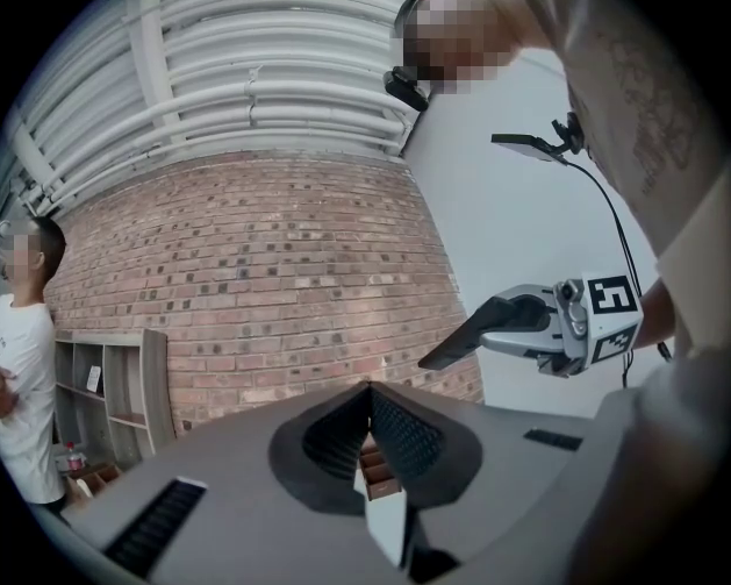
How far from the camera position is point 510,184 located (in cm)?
57.4

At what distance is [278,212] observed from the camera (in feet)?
2.554

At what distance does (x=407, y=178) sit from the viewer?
118.6cm

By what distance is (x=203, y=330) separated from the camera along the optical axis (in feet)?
1.705

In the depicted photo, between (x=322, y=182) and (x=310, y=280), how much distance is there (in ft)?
2.134

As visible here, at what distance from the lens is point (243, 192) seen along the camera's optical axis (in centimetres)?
76.7

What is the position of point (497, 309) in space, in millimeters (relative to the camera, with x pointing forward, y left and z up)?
(172, -151, -19)

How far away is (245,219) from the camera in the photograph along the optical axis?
0.718 m

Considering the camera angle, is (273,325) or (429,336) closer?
(273,325)

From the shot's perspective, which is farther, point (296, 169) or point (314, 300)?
point (296, 169)

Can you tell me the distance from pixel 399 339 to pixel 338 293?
1.051ft

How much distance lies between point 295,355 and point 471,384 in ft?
2.743

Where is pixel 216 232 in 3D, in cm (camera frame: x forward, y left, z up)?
(65.6, 69.6, 28.7)

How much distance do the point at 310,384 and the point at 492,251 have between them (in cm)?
96.9

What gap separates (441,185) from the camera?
0.984m

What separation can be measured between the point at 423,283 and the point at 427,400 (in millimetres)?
834

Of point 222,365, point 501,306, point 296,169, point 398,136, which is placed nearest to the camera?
point 501,306

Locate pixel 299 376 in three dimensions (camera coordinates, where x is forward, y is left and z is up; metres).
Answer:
(0.572, 0.238, -0.301)

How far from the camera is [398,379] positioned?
26.16 inches

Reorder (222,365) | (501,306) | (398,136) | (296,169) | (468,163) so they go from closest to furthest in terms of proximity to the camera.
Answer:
(501,306), (222,365), (468,163), (296,169), (398,136)

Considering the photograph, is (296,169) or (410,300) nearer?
(410,300)

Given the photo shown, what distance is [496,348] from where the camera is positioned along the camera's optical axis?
174mm

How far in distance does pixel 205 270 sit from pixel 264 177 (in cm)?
63.6
